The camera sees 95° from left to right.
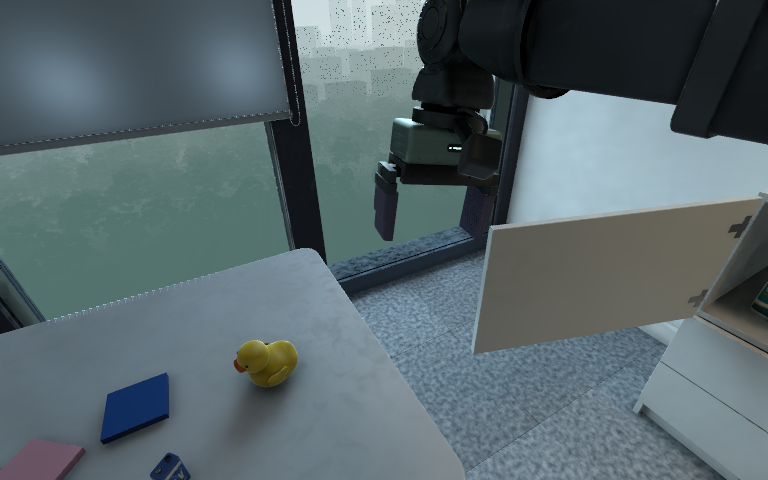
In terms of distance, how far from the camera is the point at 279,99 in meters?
1.22

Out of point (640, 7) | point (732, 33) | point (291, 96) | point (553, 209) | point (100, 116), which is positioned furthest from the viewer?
point (553, 209)

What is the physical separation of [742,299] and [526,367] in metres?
0.70

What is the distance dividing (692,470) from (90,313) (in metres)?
1.67

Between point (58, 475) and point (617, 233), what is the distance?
1001mm

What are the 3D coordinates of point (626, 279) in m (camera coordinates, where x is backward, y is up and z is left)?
(-0.845, -0.095, -0.585)

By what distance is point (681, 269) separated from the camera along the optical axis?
86.3cm

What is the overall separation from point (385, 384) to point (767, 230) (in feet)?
3.69

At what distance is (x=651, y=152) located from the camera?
1364 millimetres

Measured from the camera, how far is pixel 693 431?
3.500 feet

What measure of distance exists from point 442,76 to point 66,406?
660mm

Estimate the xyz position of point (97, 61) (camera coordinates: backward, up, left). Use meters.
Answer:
(-0.965, 0.492, 0.789)

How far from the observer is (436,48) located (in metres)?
0.29

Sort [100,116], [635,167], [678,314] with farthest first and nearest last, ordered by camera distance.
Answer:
[635,167] > [100,116] > [678,314]

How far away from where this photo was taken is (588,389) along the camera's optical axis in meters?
1.33

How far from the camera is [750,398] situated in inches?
36.05

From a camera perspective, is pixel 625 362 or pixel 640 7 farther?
pixel 625 362

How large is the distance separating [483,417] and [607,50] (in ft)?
4.31

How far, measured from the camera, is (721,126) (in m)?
0.15

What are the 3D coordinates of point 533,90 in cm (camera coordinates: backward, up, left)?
(-24.7, 10.5, -10.5)

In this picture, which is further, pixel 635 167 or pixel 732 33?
pixel 635 167

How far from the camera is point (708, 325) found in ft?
3.14

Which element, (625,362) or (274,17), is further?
(625,362)
